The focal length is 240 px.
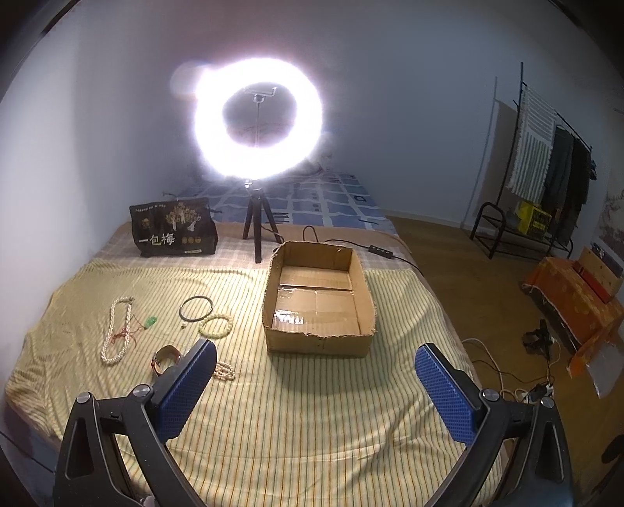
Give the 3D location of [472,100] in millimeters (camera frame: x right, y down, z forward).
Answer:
(1311, -1415, 1274)

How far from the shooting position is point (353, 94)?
136.5cm

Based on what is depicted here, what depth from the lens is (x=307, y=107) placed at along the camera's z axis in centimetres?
42.1

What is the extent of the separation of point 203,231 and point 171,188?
66.9 cm

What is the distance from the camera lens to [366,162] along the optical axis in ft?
5.488

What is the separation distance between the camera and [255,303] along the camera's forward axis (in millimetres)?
455

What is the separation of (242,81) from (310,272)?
462 millimetres

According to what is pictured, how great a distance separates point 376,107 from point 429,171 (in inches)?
27.05

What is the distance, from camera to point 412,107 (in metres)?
1.395

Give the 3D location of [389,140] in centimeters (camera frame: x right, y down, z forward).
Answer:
(57.8, -99.4, 157.0)

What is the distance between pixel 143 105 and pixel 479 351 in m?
1.680

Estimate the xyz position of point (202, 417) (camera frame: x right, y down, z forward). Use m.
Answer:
(-0.152, 0.199, 0.257)

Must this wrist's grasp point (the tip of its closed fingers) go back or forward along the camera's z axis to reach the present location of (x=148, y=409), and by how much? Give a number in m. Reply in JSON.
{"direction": "back", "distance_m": 0.074}

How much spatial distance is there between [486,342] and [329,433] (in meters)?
0.951

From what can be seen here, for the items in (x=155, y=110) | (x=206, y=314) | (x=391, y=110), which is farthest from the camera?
(x=391, y=110)

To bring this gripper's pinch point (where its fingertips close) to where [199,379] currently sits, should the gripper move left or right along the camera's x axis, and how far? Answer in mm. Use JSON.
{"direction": "left", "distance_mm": 50}

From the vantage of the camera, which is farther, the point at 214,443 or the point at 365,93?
the point at 365,93

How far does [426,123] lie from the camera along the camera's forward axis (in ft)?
4.796

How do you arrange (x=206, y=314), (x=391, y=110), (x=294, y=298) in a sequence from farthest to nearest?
1. (x=391, y=110)
2. (x=294, y=298)
3. (x=206, y=314)

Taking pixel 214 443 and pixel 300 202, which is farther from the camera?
pixel 300 202

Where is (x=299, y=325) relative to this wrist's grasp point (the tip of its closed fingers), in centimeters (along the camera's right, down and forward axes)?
(-2.6, 5.9, 28.1)

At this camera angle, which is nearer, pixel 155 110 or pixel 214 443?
pixel 214 443

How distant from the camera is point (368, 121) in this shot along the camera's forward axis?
1.487 metres

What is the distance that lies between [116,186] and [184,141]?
570 mm

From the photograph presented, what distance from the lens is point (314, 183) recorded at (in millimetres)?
1311

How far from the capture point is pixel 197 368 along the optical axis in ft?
0.284

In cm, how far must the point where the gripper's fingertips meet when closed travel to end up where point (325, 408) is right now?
22.6
